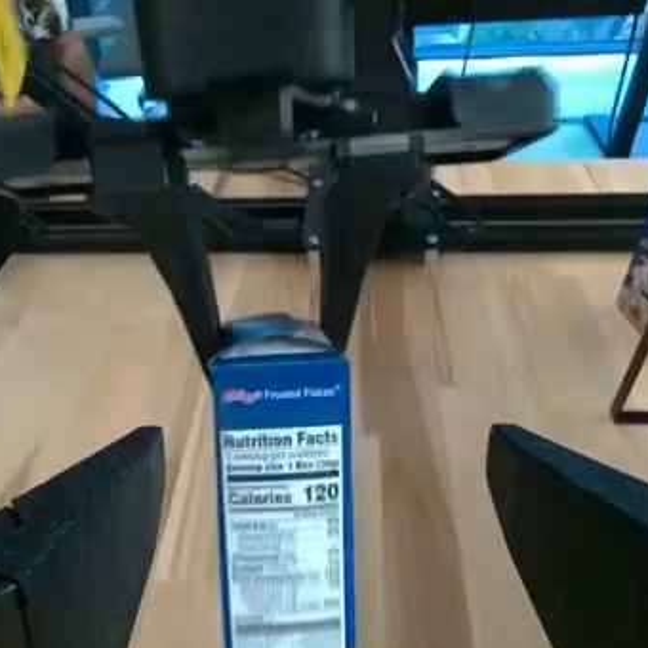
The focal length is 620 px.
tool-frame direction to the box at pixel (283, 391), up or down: down
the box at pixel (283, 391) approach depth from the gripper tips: 67 mm
